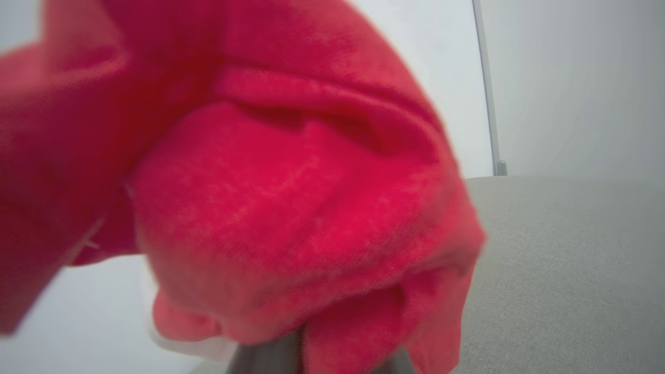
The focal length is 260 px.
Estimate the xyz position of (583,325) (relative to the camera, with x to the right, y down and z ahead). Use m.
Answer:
(0.288, 0.139, 0.274)

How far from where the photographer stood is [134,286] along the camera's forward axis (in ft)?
1.336

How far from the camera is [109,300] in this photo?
0.390 meters

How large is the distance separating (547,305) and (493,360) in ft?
0.387

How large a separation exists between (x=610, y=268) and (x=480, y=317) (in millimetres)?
211

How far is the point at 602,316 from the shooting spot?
0.907 ft

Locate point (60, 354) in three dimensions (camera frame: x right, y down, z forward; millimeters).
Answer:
(-420, 230, 359)

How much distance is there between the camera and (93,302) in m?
0.378

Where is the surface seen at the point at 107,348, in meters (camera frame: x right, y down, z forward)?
(-0.370, 0.236, 0.395)

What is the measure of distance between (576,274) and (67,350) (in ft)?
2.531

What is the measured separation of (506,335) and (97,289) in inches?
22.81

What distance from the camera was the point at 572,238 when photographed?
0.409 m

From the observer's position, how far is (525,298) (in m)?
0.331

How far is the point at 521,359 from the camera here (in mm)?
259

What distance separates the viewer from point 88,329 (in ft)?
1.240

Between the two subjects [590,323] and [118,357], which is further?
[118,357]

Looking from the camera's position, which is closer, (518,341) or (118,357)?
(518,341)

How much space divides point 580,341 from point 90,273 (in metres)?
0.651

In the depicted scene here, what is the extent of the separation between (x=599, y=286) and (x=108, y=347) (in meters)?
0.740

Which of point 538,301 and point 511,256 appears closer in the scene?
point 538,301

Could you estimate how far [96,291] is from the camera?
14.93 inches
